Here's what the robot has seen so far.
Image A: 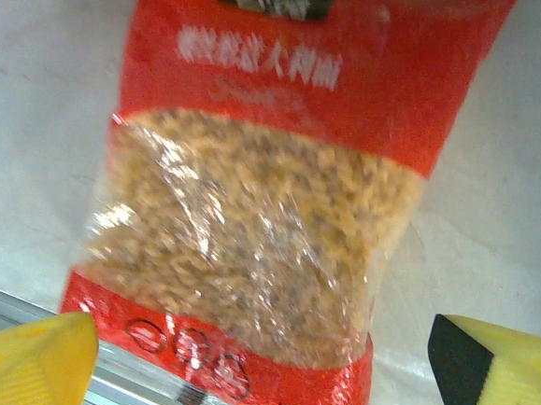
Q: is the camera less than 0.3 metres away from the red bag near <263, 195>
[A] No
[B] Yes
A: [B] Yes
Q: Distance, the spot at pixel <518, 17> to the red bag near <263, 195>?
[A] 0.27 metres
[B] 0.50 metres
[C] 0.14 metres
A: [C] 0.14 metres
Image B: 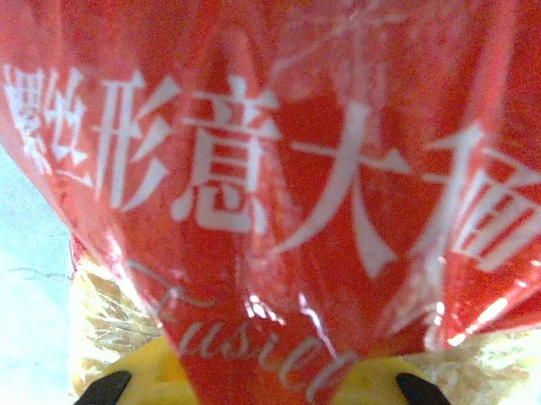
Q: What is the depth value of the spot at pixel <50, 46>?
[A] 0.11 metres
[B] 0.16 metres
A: [A] 0.11 metres
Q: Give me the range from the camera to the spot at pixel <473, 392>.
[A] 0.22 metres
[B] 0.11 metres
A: [B] 0.11 metres
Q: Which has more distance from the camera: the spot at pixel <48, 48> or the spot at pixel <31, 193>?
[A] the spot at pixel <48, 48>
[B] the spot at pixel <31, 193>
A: [B] the spot at pixel <31, 193>
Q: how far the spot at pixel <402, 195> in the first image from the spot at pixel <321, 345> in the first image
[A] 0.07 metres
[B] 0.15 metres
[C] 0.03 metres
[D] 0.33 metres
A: [A] 0.07 metres
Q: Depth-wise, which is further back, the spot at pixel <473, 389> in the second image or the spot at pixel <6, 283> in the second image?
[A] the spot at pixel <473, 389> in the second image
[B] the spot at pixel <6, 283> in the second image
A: [B] the spot at pixel <6, 283> in the second image
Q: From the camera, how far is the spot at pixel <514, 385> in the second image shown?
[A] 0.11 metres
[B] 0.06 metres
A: [A] 0.11 metres
